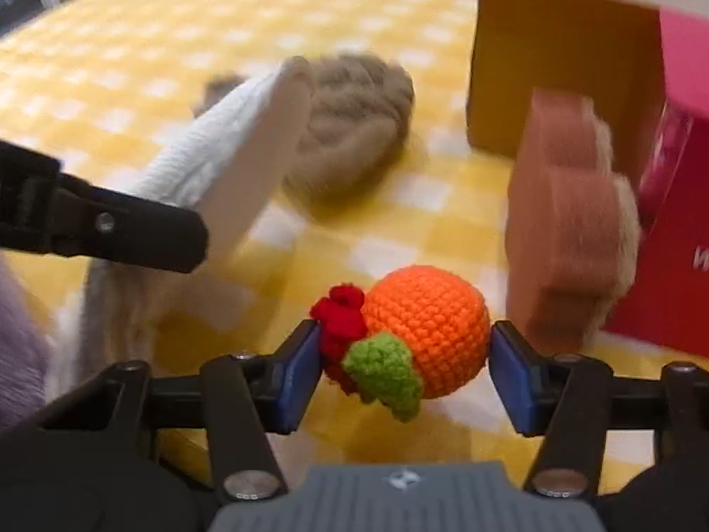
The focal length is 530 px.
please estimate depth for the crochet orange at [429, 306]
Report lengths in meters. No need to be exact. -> 0.14 meters.
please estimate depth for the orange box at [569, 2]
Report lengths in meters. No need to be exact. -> 0.25 meters.
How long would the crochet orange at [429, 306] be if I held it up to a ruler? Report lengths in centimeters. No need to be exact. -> 4 centimeters.
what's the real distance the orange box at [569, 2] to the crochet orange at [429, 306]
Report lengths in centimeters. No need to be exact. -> 20 centimeters.
